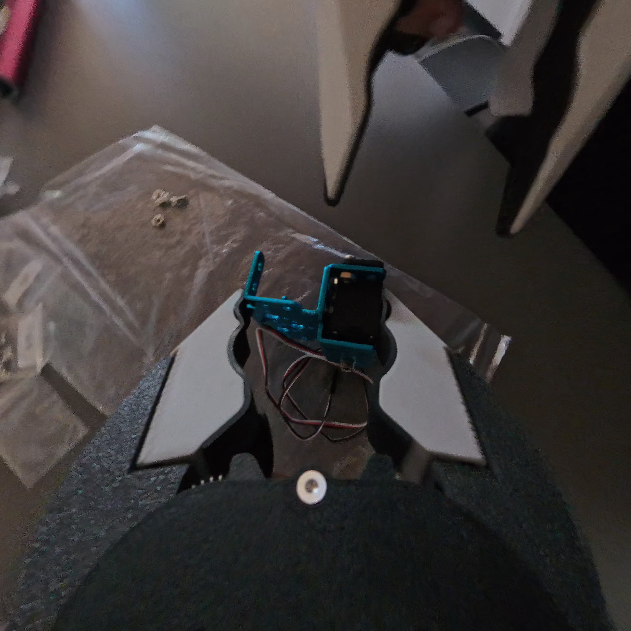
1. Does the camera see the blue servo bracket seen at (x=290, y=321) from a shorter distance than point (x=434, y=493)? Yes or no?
No
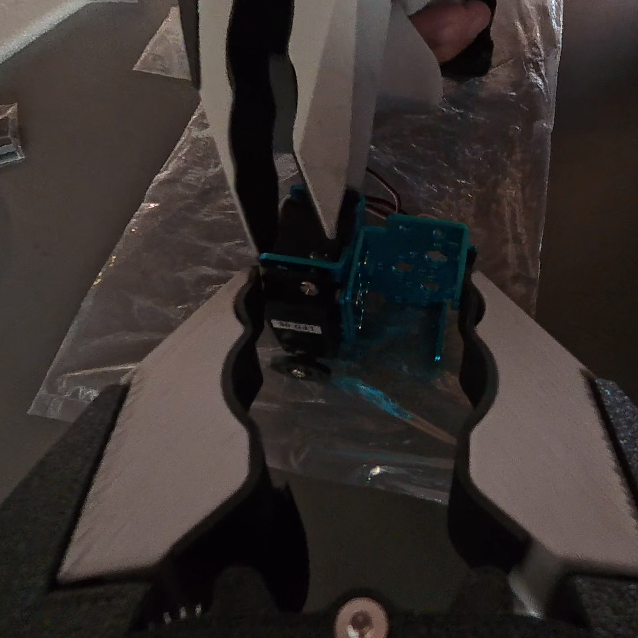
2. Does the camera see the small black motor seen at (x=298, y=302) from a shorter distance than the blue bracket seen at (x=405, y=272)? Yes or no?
Yes
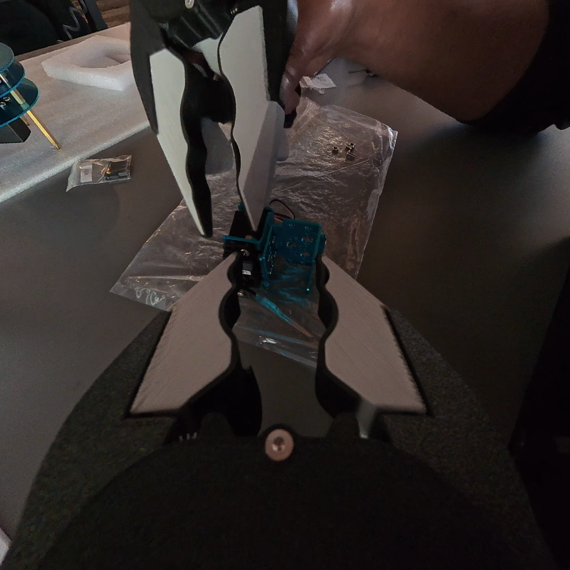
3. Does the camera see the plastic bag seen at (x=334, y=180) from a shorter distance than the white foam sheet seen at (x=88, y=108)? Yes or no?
Yes
